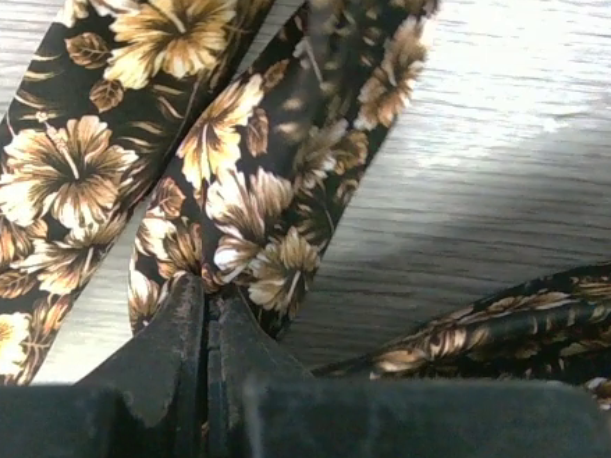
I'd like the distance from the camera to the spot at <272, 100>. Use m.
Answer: ~0.121 m.
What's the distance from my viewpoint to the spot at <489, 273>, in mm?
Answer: ~169 mm.
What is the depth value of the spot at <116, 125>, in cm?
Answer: ~12.8 cm.
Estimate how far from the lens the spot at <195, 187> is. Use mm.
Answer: ~127 mm.
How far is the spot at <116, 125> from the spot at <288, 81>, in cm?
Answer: ~3.9 cm.
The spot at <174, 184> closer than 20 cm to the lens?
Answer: Yes.
